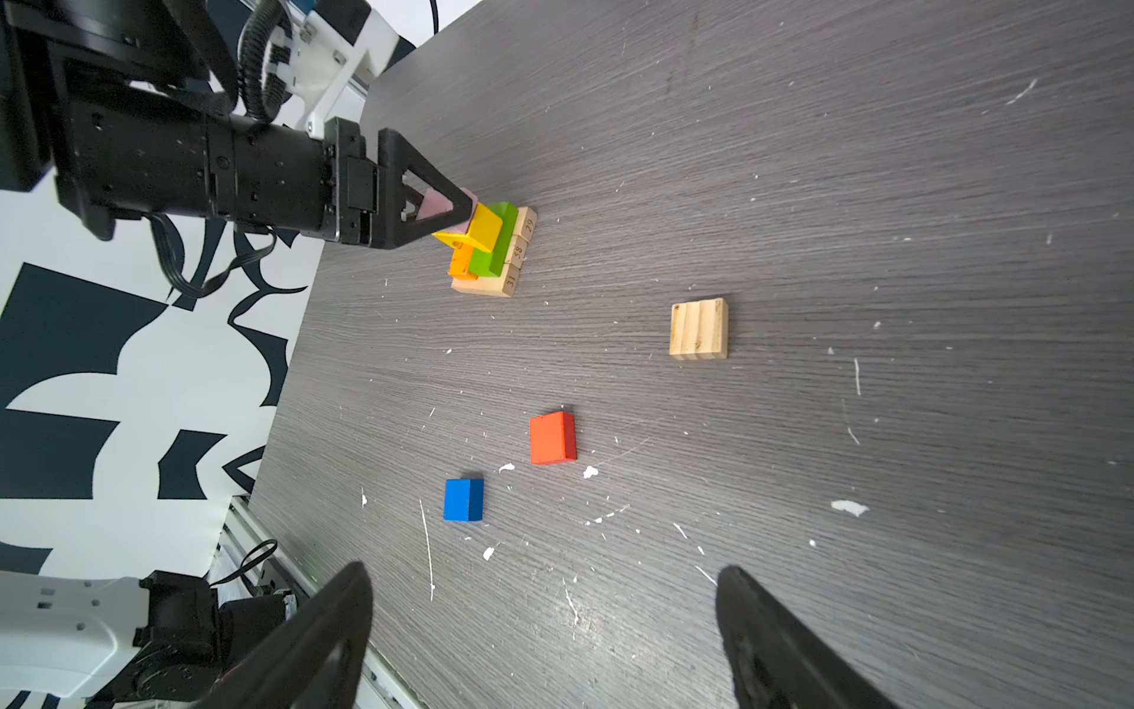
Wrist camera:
Q: Is the blue block at (462, 491) to the right of the tan cube at (699, 321) or to the left of it, in the image?
A: Left.
Q: Can you tell me if the tan cube at (699, 321) is right or left of the yellow block at (486, 225) in this shot?
A: Right.
Q: With respect to the blue block at (462, 491), does the yellow block at (486, 225) appear down or up in the frame?
A: Up.
Q: With the gripper fingers opening to 1.8 cm, is the tan cube at (699, 321) narrow enough to fit between them? Answer yes or no.
A: No.
Q: To get to the blue block at (462, 491), what vertical direction in the photo does the tan cube at (699, 321) need to move in?
A: Down.
